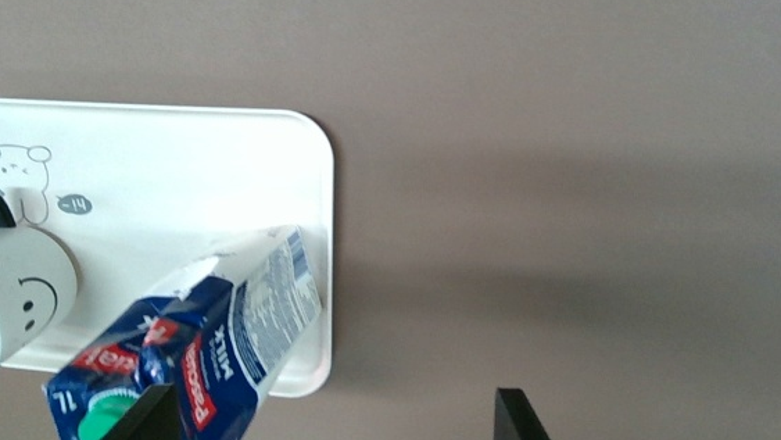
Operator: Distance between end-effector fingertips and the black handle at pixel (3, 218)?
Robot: The fingertips are 0.359m from the black handle at pixel (3, 218).
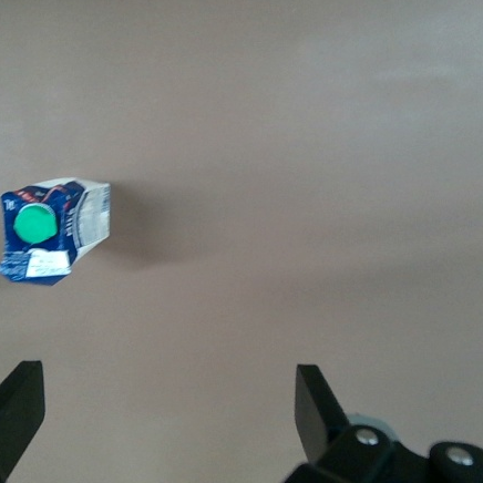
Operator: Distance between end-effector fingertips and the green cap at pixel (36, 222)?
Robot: The fingertips are 0.246m from the green cap at pixel (36, 222).
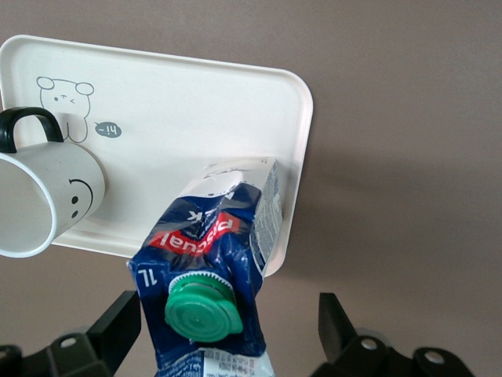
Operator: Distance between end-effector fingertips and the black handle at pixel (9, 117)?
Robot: The fingertips are 0.240m from the black handle at pixel (9, 117).
